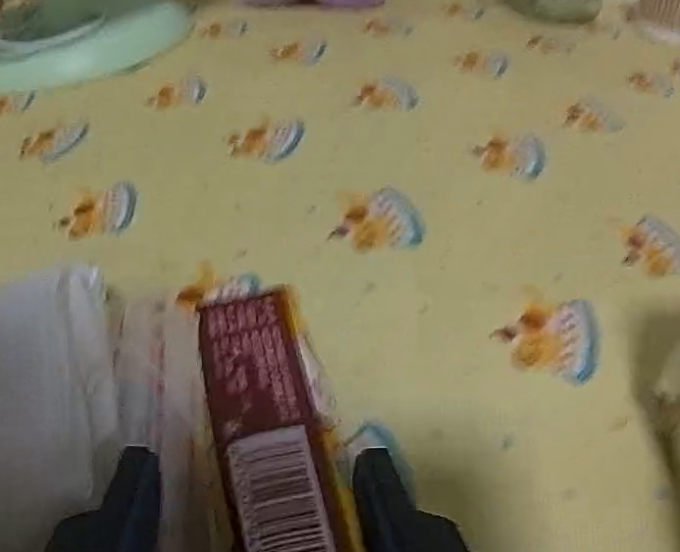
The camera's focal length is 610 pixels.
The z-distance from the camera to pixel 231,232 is 23.2 centimeters.
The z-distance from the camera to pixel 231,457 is 10.3 centimeters.
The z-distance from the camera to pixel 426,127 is 29.5 centimeters.
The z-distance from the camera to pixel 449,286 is 21.0 centimeters.
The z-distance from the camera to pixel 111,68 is 35.9 centimeters.
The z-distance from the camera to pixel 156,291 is 20.7 centimeters.
